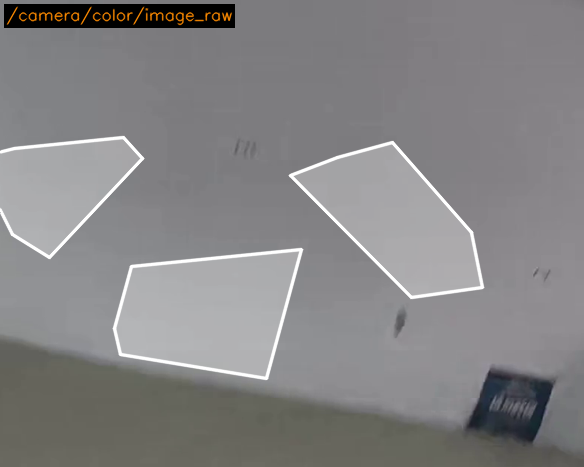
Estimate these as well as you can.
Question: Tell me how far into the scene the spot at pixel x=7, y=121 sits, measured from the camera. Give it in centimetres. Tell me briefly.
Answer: Around 81.0cm.

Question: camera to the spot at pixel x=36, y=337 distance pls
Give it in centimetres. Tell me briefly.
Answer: About 89.6cm from the camera.

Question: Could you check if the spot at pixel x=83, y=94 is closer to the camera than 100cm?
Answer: yes

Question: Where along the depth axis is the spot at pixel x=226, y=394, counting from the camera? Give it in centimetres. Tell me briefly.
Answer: Looks like 79.3cm.

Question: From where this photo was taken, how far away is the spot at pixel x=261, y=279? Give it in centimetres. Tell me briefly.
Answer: 83.2cm from the camera.

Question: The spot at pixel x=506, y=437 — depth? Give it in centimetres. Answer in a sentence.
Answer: It's about 79.3cm away.

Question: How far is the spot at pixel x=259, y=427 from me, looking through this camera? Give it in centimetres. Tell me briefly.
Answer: About 70.3cm from the camera.

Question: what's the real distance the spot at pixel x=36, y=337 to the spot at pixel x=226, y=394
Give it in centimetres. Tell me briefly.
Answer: ~52.6cm

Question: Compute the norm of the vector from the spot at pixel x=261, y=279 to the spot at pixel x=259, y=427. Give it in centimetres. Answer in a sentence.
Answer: They're about 28.5cm apart.

